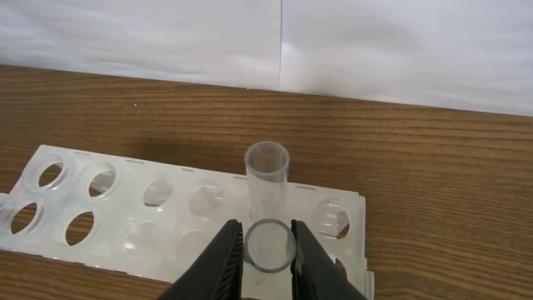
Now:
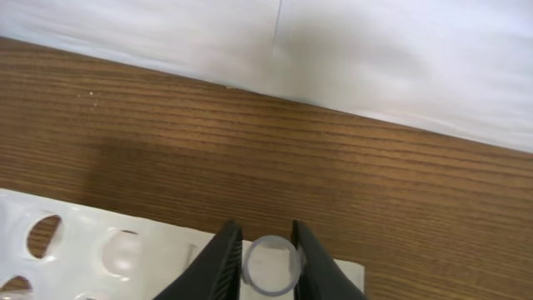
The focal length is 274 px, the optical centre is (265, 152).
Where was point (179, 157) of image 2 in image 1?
[209, 147]
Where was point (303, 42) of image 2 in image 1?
[306, 35]
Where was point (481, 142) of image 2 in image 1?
[497, 113]
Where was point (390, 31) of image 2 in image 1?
[379, 12]
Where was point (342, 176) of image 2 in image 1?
[358, 154]
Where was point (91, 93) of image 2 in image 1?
[135, 105]
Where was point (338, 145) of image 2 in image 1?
[352, 127]
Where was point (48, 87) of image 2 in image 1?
[102, 103]
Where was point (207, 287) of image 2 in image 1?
on the gripper
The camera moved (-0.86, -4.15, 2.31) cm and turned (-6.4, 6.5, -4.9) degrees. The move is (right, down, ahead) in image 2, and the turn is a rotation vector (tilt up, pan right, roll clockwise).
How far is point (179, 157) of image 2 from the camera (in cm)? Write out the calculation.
Match in image 1: (209, 147)
Lens distortion: small
Without the rotation = (209, 147) rotated by (6.4, -6.5, 4.9) degrees = (177, 109)
Disparity in y = 109 − 157 = -48 px
Pixels from centre = 109 − 152 = -43 px
Depth = (focal length × move down − pixels from centre × move ahead) ÷ disparity = (274 × (-4.15) − (-43) × 2.31) ÷ (-48) = (-1137.1 − (-99.33)) ÷ (-48) = -1037.77 ÷ (-48) = 21.6 cm
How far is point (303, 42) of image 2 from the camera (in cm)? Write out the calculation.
Match in image 1: (306, 35)
Lens distortion: small
Without the rotation = (306, 35) rotated by (6.4, -6.5, 4.9) degrees = (288, 2)
Disparity in y = 2 − 42 = -40 px
Pixels from centre = 2 − 152 = -150 px
Depth = (focal length × move down − pixels from centre × move ahead) ÷ disparity = (274 × (-4.15) − (-150) × 2.31) ÷ (-40) = (-1137.1 − (-346.5)) ÷ (-40) = -790.6 ÷ (-40) = 19.8 cm
